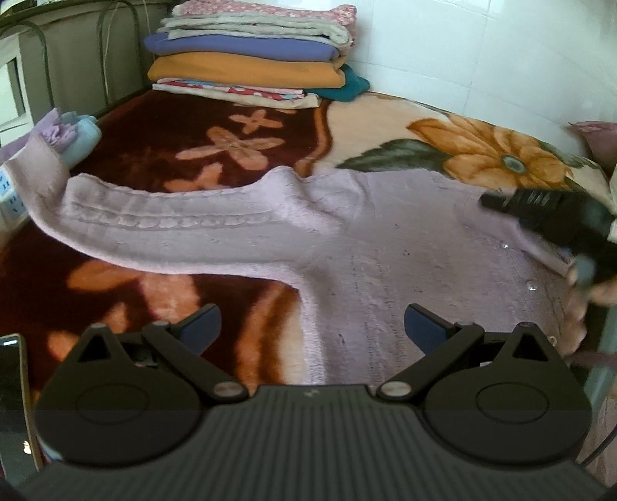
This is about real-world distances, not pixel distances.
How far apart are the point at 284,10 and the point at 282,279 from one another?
603 millimetres

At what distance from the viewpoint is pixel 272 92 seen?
552 millimetres

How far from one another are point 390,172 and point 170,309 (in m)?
0.315

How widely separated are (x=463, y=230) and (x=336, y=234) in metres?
0.159

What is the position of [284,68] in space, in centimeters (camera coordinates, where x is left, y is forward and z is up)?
(5.9, 51.4, 34.8)

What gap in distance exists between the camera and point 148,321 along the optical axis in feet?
0.634

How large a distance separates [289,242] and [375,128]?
38.4 cm

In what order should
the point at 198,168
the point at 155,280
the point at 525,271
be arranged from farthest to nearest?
1. the point at 198,168
2. the point at 525,271
3. the point at 155,280

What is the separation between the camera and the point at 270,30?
483mm

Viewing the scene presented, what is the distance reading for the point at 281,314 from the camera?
21.4 cm

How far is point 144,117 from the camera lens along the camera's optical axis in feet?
1.384

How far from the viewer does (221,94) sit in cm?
53.4

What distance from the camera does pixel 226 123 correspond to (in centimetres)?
48.4

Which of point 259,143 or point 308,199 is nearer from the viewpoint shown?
point 308,199

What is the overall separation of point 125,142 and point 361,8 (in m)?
0.682

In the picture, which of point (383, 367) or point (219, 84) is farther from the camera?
point (219, 84)

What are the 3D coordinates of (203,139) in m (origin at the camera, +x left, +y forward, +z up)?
(0.180, 0.427, 0.161)

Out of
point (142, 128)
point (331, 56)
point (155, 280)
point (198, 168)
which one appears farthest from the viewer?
point (331, 56)

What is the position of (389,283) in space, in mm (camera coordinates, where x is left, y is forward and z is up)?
(-67, 244, -40)

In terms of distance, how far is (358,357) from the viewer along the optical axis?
189mm

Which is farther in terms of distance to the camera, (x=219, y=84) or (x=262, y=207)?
(x=219, y=84)

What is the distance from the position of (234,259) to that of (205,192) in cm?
12.3

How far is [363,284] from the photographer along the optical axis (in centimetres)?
24.1
